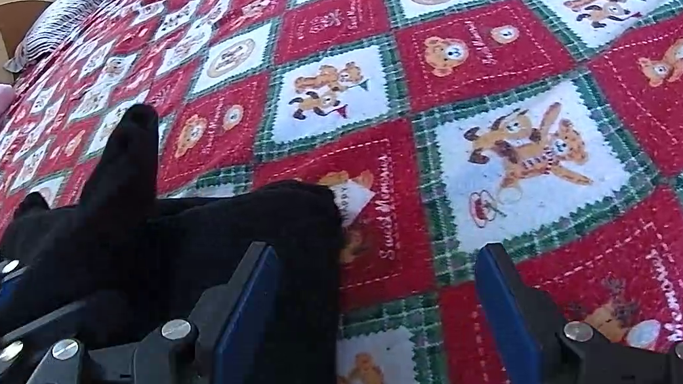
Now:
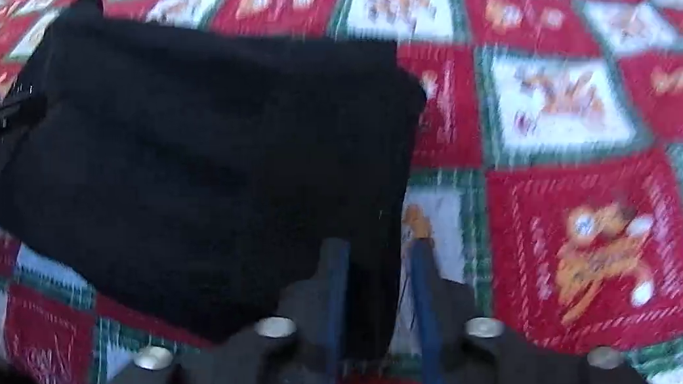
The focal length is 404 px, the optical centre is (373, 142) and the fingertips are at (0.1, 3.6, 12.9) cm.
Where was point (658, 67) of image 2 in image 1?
[644, 52]
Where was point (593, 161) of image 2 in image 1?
[576, 238]
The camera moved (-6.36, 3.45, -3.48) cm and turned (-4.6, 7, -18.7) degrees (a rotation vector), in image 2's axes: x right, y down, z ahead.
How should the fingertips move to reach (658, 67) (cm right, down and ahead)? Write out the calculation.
Same point in image 1: (644, 52)
Lens distortion: too large to triangulate
Estimated depth: about 22.4 cm
Right of the camera: about 19.6 cm
Down from the camera: about -5.2 cm
Offset = (right, down, depth) - fingertips = (19.6, -5.2, 22.4) - (0.1, 3.6, 12.9) = (19.5, -8.8, 9.5) cm
Between the fingers? no
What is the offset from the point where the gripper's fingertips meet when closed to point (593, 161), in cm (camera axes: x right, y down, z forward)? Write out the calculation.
Same point in image 1: (576, 238)
Lens distortion: too large to triangulate
Estimated depth: about 17.8 cm
Right of the camera: about 10.8 cm
Down from the camera: about 0.9 cm
Offset = (right, down, depth) - fingertips = (10.8, 0.9, 17.8) - (0.1, 3.6, 12.9) = (10.7, -2.7, 4.9) cm
Between the fingers? no
